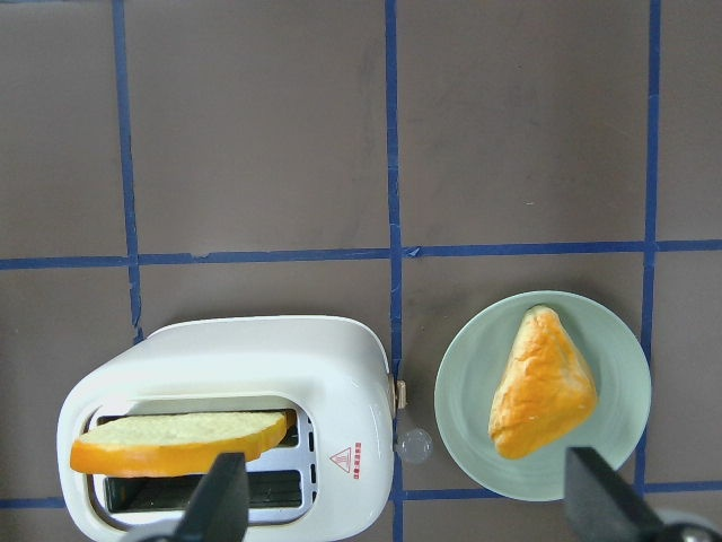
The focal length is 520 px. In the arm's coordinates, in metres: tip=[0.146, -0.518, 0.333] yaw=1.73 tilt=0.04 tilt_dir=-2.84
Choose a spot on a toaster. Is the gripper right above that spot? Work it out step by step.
Toaster: at (319, 486)
Spot straight below the gripper: (379, 314)
Offset right in the image ≈ -0.045 m
Offset up in the image ≈ -0.090 m
Image right, in the arm's axes = (cos(yaw), sin(yaw)) = (cos(1.73), sin(1.73)) = (-0.159, 0.987)
Image up, in the arm's axes = (-sin(yaw), cos(yaw)) = (-0.987, -0.159)
Move = offset right · image right + offset up · image up = -0.045 · (-0.159, 0.987) + (-0.090) · (-0.987, -0.159) = (0.096, -0.030) m
Goal = tip + move = (0.146, -0.518) + (0.096, -0.030) = (0.242, -0.548) m
Distance to move = √(0.096² + (-0.030)²) = 0.101 m
Lined up (within 0.02 m)? 0.101 ≥ 0.02, so no
